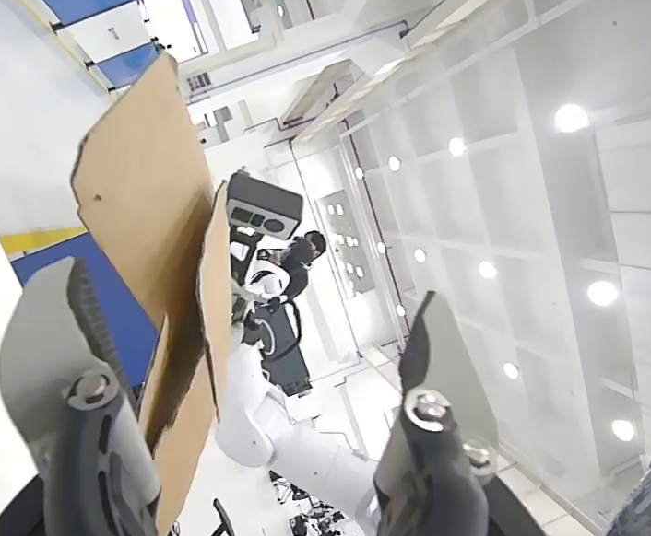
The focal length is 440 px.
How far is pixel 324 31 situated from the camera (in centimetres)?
580.4

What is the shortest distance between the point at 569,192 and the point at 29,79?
478.8 cm

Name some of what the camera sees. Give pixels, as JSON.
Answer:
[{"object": "carton", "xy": [143, 186]}]

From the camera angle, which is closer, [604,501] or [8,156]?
[8,156]

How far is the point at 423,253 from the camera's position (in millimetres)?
7083

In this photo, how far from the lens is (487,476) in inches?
3.23

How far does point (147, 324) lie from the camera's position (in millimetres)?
1617

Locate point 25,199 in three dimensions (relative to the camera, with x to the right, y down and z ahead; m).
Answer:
(-1.807, -0.428, 2.451)

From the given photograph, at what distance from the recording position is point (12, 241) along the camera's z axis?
2094 mm

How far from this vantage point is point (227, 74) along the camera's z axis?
19.331 feet

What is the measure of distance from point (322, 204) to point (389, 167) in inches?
50.93

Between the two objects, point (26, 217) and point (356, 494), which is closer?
point (356, 494)

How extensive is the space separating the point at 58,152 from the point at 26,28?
1.374 meters

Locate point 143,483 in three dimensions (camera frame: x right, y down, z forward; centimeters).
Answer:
(-3.9, 4.6, 8.7)

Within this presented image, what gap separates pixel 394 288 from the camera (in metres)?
7.899

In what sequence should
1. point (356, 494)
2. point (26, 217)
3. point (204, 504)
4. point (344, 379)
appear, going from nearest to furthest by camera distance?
1. point (356, 494)
2. point (26, 217)
3. point (204, 504)
4. point (344, 379)

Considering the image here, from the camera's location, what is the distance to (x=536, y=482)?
585.8 centimetres

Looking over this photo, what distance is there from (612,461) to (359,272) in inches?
170.35
